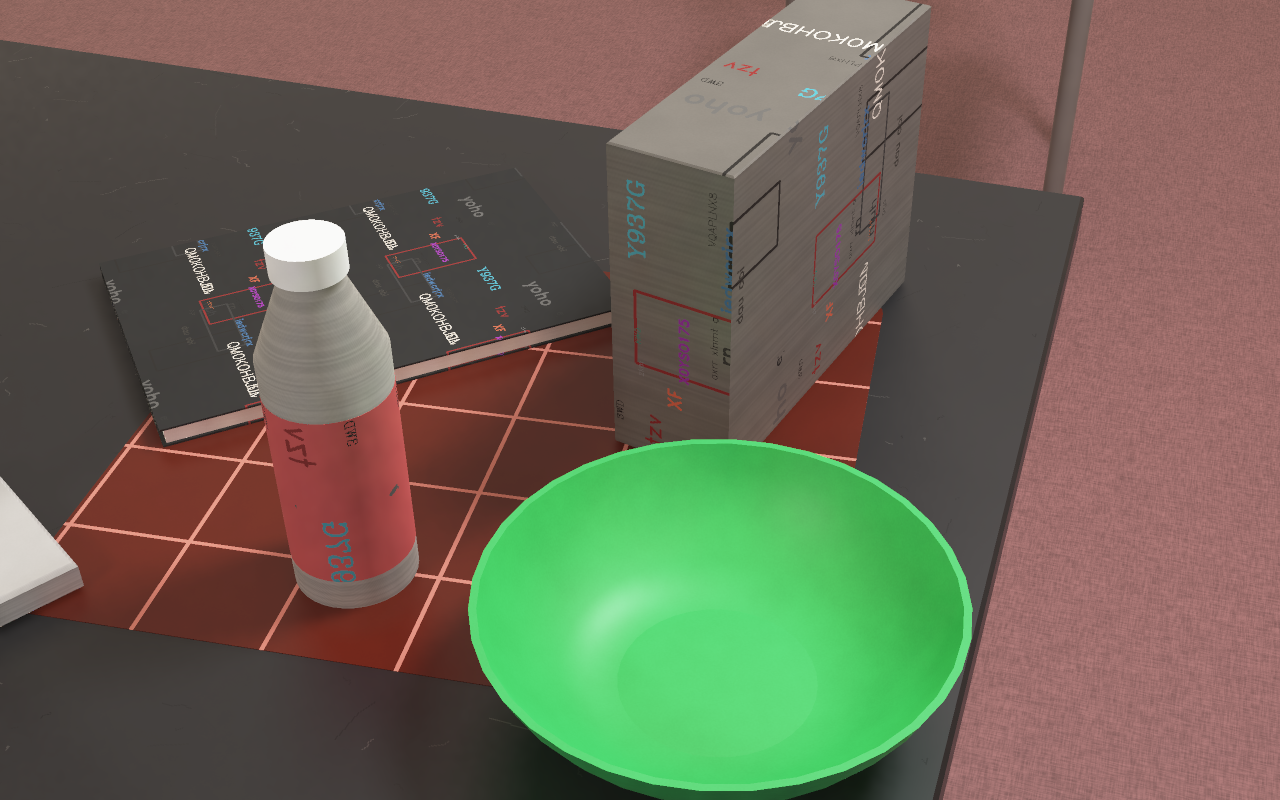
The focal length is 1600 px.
Given the book at <408, 265> and the bottle at <333, 423>, the farther one from the lens is the book.
Given the spot at <859, 654> and the spot at <923, 191>, the farther one from the lens is the spot at <923, 191>.
Given the spot at <1179, 309> and the bowl at <720, 619>, the farther one from the lens is the spot at <1179, 309>.
Given the spot at <802, 396> and the spot at <346, 295>, the farther one from the lens is the spot at <802, 396>.
The estimated distance from the bottle at <333, 423> to the bowl at <720, 619> is 17.5cm.
The spot at <857, 630> has a depth from the camera of 63.3cm.
The camera is separated from the box at <762, 219> by 66.8cm.
